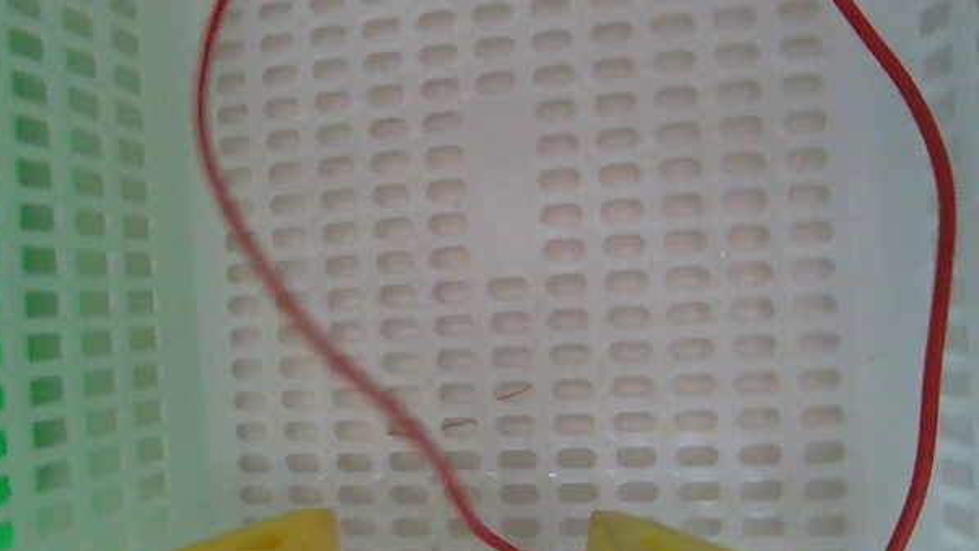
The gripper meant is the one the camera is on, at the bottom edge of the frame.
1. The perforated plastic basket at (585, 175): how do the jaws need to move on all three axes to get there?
3.3 cm right, 2.8 cm up and 10.0 cm forward, gripper frame.
